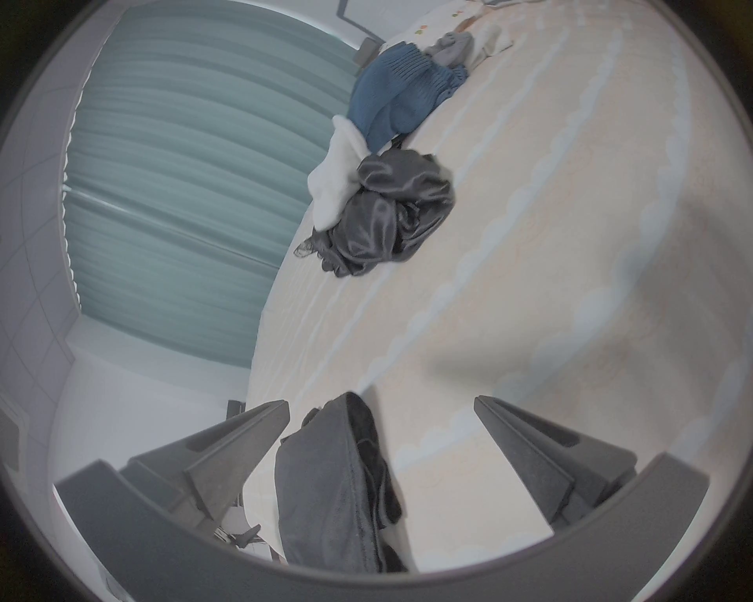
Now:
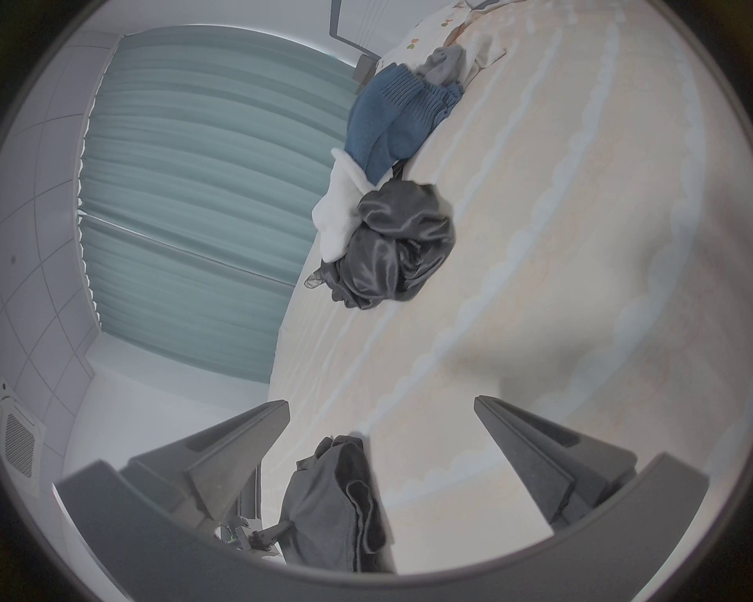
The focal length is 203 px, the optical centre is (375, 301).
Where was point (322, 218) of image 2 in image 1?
[318, 183]
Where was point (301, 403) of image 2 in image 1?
[284, 380]
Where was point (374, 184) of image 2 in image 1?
[374, 152]
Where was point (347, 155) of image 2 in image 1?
[349, 121]
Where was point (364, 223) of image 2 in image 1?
[362, 188]
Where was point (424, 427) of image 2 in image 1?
[421, 385]
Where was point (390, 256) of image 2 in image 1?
[389, 216]
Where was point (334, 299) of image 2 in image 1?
[324, 269]
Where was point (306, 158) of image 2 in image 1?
[300, 138]
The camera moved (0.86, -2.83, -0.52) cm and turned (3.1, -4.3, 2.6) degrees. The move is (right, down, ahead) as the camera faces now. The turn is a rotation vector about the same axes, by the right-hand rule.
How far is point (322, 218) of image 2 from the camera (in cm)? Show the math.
Match in image 1: (318, 183)
Lens distortion: too large to triangulate
Depth by eye ≈ 27.5 cm
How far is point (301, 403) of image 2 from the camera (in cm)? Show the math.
Match in image 1: (284, 380)
Lens distortion: too large to triangulate
Depth by eye ≈ 42.9 cm
